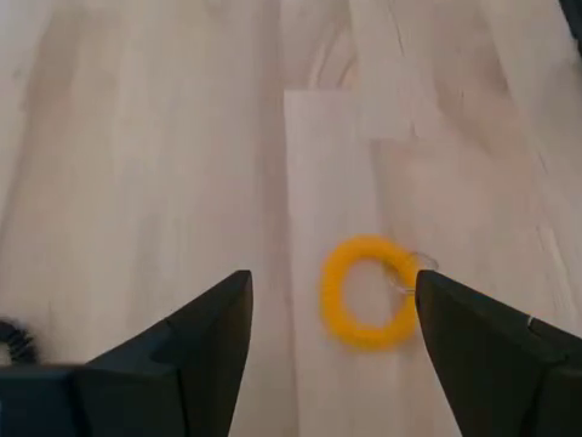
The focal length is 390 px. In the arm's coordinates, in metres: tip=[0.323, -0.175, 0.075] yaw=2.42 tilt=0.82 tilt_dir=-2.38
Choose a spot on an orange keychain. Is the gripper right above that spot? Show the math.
Orange keychain: pixel (364, 335)
Going straight down, the gripper lands at: (308, 341)
Gap right in the image ≈ 0.026 m
Gap up in the image ≈ 0.003 m
Image right, in the arm's axes = (cos(yaw), sin(yaw)) = (cos(2.42), sin(2.42)) = (-0.751, 0.661)
Image up, in the arm's axes = (-sin(yaw), cos(yaw)) = (-0.661, -0.751)
Move = gap right × image right + gap up × image up = 0.026 × (-0.751, 0.661) + 0.003 × (-0.661, -0.751) = (-0.022, 0.015) m
Target = tip + move = (0.323, -0.175) + (-0.022, 0.015) = (0.301, -0.160) m
Distance to move = √((-0.022)² + 0.015²) = 0.027 m
Lined up (within 0.02 m)? 0.027 ≥ 0.02, so no
